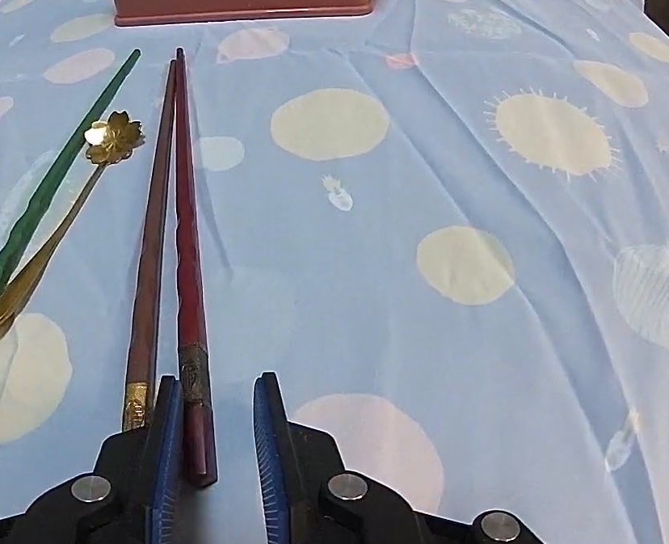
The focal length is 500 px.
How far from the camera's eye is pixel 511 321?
0.485 ft

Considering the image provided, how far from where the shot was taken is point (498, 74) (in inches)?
9.72

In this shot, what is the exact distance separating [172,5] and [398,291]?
0.266 m

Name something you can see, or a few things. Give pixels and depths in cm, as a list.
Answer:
- dark red chopstick [190,252]: 16.1 cm
- brown chopstick [149,228]: 17.0 cm

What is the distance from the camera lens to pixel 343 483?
0.080m

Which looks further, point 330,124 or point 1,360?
point 330,124

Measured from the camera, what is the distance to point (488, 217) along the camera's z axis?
177mm

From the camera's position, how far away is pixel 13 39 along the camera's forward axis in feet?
1.033

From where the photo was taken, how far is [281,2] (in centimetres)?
29.5

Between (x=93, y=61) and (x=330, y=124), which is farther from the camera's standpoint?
(x=93, y=61)

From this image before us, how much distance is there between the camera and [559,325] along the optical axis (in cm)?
14.6

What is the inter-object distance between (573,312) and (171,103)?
19.6cm

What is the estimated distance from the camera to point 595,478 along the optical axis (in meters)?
0.115

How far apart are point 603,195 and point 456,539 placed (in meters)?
0.163

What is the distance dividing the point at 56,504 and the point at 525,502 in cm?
10.7

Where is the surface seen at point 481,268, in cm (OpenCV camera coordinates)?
(4.9, -0.1, 16.1)

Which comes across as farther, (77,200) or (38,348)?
(77,200)

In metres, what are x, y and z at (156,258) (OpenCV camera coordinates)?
(-0.059, -0.005, 0.160)
